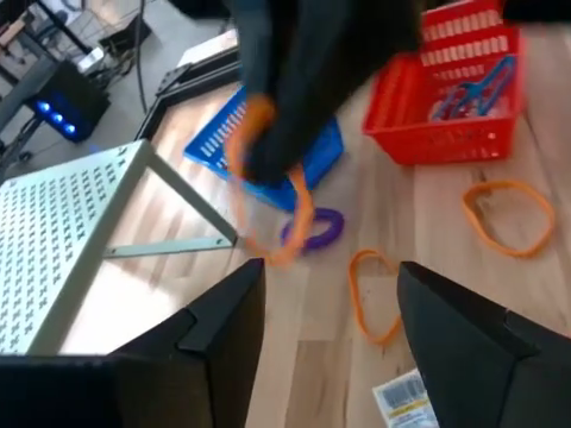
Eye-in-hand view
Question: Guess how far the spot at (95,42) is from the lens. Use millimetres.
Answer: 3938 mm

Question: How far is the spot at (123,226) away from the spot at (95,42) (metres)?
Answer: 4.208 m

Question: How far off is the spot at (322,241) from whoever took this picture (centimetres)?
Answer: 32.9 cm

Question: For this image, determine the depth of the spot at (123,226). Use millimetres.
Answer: 514 mm

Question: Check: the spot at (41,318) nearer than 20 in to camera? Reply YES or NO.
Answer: YES

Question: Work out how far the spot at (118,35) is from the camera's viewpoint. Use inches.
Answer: 155.3 in

